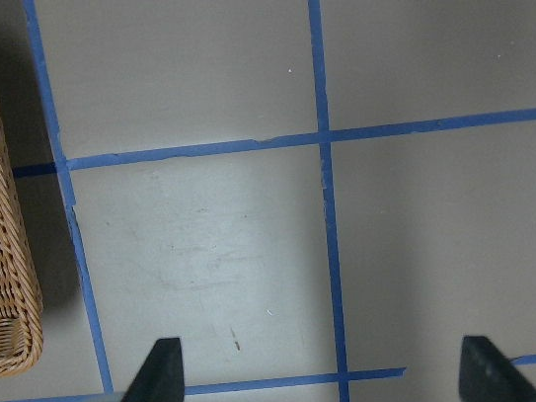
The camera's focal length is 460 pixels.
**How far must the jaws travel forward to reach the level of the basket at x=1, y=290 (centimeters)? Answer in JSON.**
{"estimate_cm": 25.2}

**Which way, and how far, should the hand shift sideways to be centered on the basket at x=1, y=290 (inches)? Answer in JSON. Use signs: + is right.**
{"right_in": -11.1}

